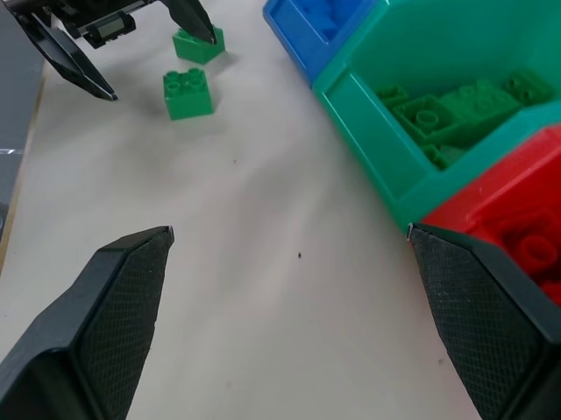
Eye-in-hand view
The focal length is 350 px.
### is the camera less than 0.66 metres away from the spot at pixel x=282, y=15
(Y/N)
Y

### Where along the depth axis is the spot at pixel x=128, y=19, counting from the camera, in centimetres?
24.0 centimetres

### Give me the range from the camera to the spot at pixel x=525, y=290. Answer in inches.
2.5 inches

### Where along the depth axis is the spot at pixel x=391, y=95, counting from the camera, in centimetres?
22.2 centimetres

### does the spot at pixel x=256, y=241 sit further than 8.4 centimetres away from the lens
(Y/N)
Y

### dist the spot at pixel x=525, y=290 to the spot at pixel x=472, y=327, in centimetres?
1.4 centimetres

